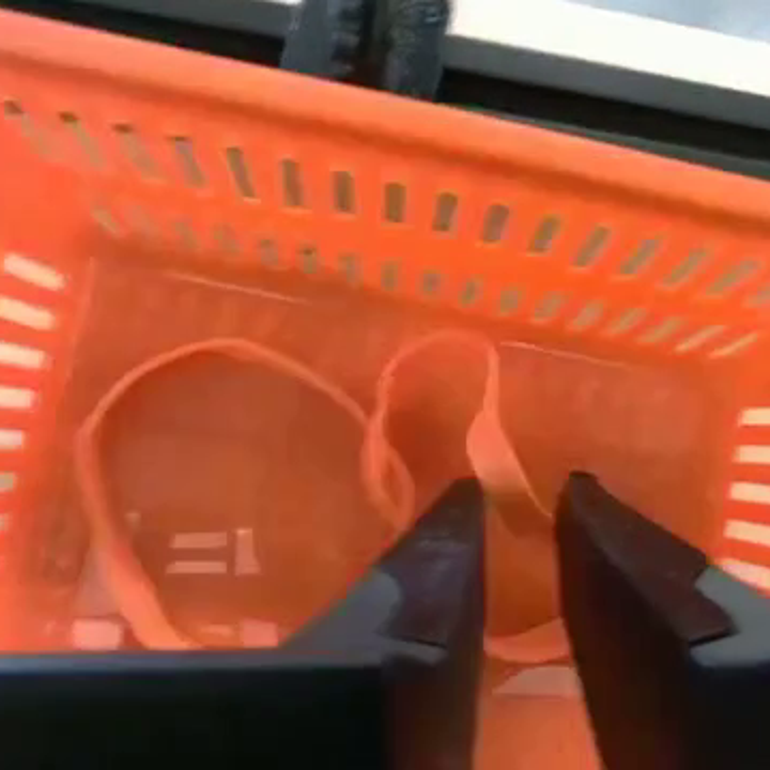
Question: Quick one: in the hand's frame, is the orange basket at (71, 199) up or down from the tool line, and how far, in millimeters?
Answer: 45 millimeters up

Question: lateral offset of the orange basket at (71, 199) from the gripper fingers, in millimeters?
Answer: 72 millimeters to the left

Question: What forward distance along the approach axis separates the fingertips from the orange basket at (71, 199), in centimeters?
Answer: 1.7 centimeters

